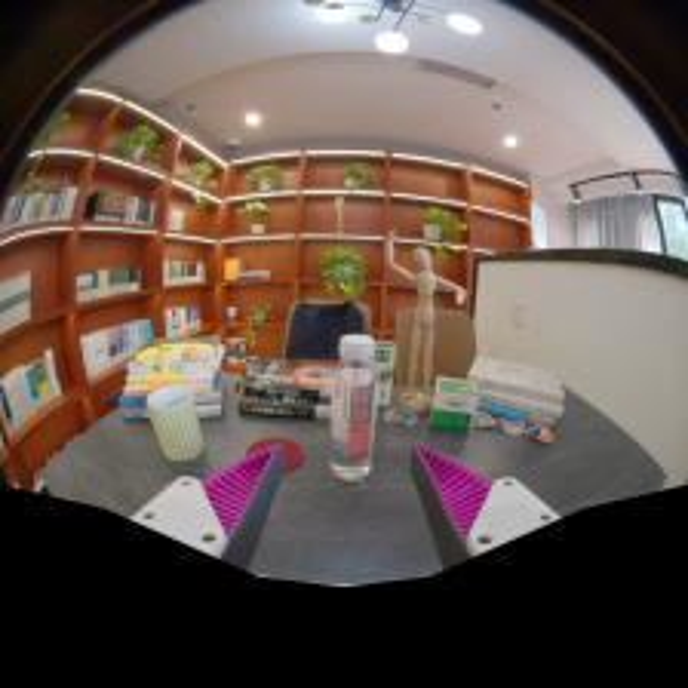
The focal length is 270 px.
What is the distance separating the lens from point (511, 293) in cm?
96.8

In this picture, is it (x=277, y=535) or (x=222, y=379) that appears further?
(x=222, y=379)

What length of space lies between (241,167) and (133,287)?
1.738 meters

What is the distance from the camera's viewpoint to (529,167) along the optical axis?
176.9 cm

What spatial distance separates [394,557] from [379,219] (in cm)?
256.2

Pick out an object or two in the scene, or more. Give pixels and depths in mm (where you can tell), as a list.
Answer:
- wooden mannequin (425, 314): 502 mm
- round grey table (339, 517): 267 mm
- clear bottle (354, 410)
- white board (582, 324)
- pale green cup (176, 422): 311 mm

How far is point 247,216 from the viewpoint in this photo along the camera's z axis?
238.5cm

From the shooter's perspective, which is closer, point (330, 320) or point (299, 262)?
point (330, 320)

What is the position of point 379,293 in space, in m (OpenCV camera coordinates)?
(0.323, -0.474, 2.547)

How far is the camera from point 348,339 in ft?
0.974

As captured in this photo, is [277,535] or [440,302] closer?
[277,535]

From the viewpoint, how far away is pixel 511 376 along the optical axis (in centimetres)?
50.3

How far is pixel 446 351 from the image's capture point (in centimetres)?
114.0

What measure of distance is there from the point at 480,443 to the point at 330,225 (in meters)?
2.380

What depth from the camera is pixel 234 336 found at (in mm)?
2771

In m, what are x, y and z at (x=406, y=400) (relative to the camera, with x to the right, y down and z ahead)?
(0.129, 0.123, 0.546)

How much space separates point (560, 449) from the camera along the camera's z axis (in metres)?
0.341

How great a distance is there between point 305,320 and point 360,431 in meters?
0.888
